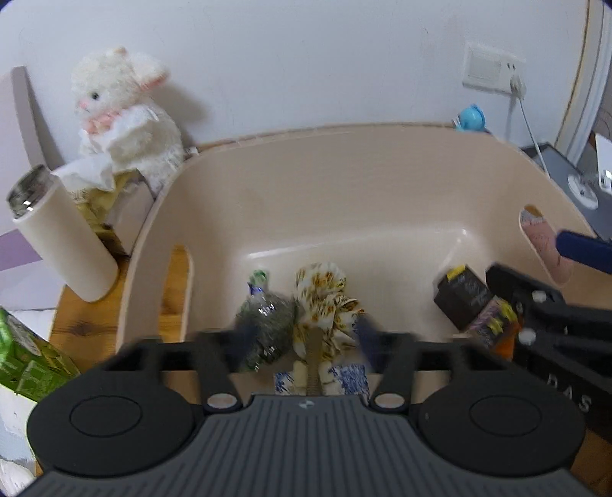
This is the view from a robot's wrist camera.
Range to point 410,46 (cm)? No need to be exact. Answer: About 36cm
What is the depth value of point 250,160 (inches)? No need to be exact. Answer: About 8in
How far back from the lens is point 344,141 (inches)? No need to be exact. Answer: About 8in
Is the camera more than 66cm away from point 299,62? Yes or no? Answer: No
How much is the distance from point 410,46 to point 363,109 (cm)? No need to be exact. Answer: About 14cm
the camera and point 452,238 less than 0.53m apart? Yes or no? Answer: Yes
